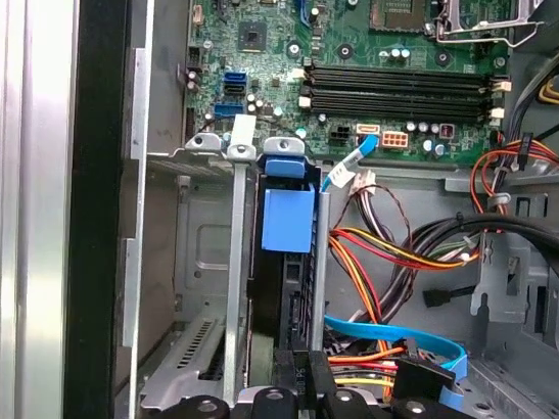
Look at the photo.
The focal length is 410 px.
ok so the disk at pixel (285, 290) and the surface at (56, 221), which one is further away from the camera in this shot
the surface at (56, 221)
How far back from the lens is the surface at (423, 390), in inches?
4.8 inches
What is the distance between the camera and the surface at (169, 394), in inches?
7.4 inches
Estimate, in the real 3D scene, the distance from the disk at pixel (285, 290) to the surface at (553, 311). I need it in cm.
24.8 centimetres
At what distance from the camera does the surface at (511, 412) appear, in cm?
22.2 centimetres
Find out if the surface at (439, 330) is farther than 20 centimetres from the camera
yes
